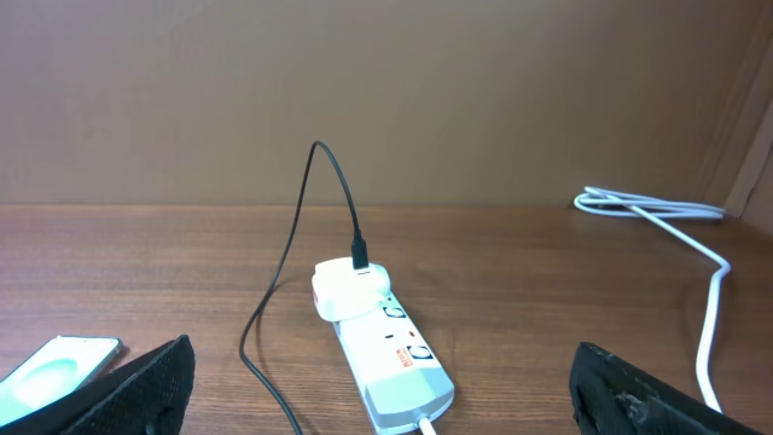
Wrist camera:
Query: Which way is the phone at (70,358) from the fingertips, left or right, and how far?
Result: Left 26.6 cm
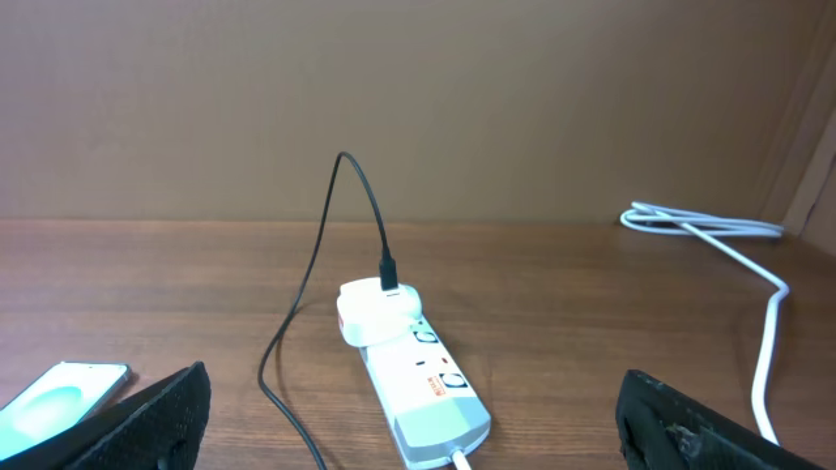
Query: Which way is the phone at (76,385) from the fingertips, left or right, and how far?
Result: Left 26.6 cm
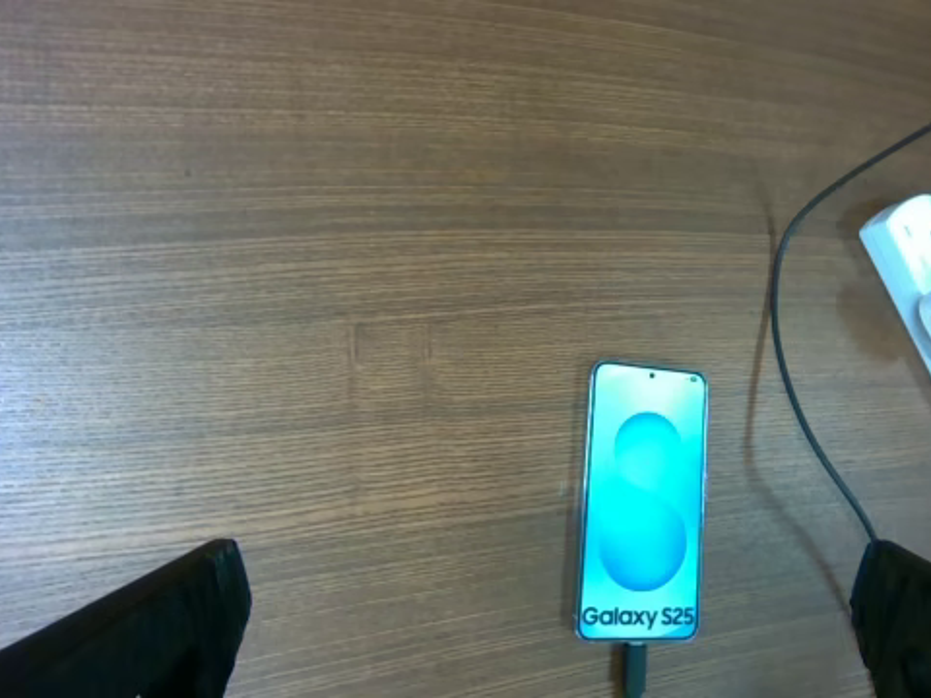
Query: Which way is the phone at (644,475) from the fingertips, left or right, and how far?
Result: Right 4.7 cm
